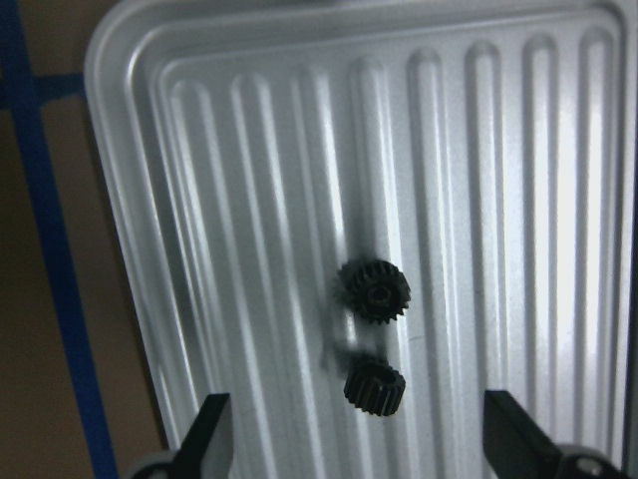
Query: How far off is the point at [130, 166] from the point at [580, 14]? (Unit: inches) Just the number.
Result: 6.5
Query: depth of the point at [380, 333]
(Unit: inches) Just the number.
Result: 7.3
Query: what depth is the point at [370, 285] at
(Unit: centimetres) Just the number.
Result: 16.8
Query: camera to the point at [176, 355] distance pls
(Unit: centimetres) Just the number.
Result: 18.1
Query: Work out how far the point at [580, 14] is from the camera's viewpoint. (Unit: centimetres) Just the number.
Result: 16.0
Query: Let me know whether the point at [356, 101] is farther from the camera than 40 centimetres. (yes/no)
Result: No
